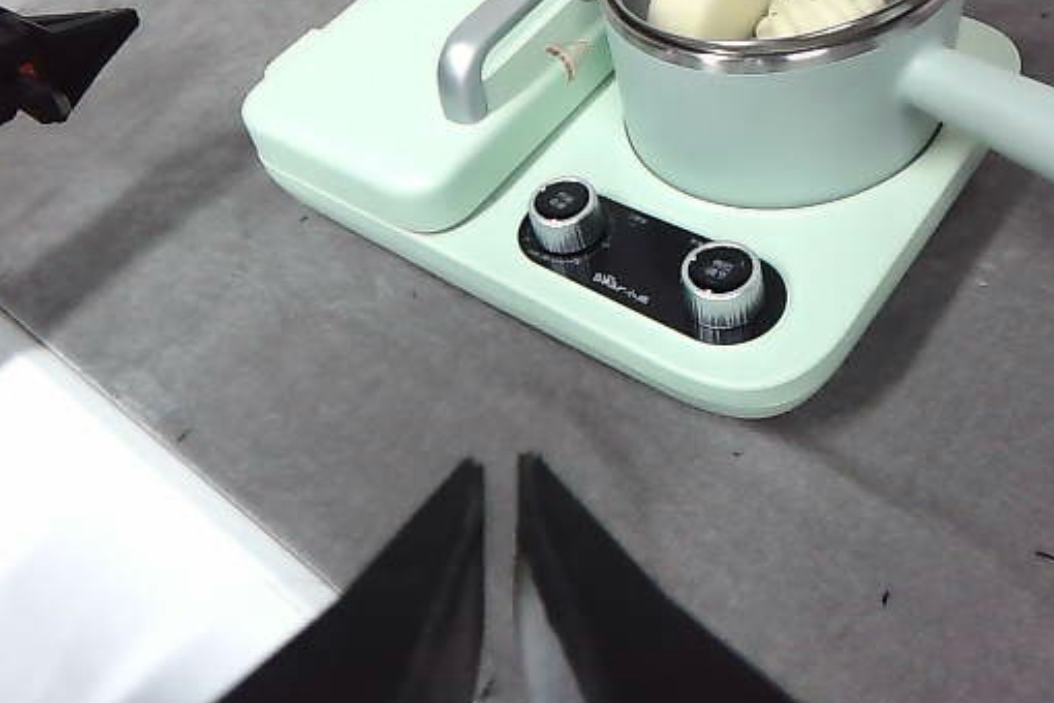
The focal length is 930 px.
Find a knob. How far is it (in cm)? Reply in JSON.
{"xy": [569, 222], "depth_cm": 42.7}
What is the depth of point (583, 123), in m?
0.50
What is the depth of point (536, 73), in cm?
47.9
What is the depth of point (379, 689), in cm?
7.2
